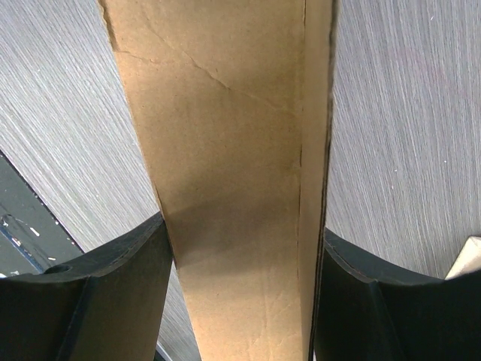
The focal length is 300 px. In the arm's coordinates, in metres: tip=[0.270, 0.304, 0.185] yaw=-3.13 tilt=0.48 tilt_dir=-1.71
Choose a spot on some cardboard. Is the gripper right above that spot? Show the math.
Cardboard: at (211, 69)
Spot straight below the gripper: (236, 215)
Error right in the picture ≈ -0.009 m
Error up in the picture ≈ 0.070 m
Picture right, in the arm's axes = (cos(yaw), sin(yaw)) = (cos(-3.13), sin(-3.13)) = (-1.000, -0.012)
Picture up, in the arm's axes = (-sin(yaw), cos(yaw)) = (0.012, -1.000)
Move = error right × picture right + error up × picture up = -0.009 × (-1.000, -0.012) + 0.070 × (0.012, -1.000) = (0.010, -0.070) m
Target = tip + move = (0.270, 0.304) + (0.010, -0.070) = (0.280, 0.234) m
Distance to move = √(0.010² + (-0.070)²) = 0.071 m
Lined up (within 0.02 m)? 0.071 ≥ 0.02, so no
